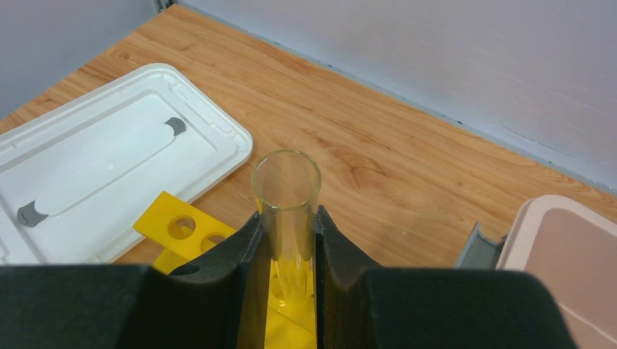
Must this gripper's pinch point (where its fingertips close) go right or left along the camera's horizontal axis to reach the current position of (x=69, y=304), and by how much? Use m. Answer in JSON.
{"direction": "left", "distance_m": 0.018}

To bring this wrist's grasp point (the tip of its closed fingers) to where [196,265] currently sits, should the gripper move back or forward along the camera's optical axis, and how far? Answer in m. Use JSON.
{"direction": "back", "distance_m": 0.070}

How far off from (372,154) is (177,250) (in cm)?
27.6

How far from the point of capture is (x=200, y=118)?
0.417 metres

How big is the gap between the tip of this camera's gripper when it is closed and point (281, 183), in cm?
3.2

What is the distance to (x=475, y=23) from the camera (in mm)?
376

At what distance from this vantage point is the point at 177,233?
0.837 feet

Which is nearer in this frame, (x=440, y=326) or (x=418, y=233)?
(x=440, y=326)

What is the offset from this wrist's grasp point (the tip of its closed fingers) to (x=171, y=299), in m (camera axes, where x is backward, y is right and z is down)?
(0.106, -0.012, -0.002)

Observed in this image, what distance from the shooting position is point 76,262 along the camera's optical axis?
12.20 inches

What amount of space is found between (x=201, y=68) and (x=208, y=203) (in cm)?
23.1

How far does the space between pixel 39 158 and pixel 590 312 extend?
60.5 cm

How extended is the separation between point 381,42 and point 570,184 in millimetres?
331

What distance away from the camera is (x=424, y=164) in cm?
42.2

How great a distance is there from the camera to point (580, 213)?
23.4 centimetres

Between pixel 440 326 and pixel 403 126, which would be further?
pixel 403 126

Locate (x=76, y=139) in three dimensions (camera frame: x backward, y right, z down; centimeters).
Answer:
(-38.7, -28.6, -4.1)

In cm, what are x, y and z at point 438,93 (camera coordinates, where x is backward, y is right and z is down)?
(-47.5, 20.2, -12.1)

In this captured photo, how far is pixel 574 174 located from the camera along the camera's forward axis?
451 mm

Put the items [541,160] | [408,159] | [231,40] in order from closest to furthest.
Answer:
[408,159], [541,160], [231,40]

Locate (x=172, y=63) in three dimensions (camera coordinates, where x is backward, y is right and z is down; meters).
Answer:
(-0.477, -0.204, -0.167)

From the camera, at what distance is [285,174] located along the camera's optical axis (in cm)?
11.9

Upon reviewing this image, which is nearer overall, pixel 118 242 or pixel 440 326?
pixel 440 326

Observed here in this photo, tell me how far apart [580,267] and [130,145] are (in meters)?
0.485

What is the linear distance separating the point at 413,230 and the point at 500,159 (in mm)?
185

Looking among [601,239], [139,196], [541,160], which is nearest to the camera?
[601,239]

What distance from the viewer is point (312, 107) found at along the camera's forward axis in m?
0.457
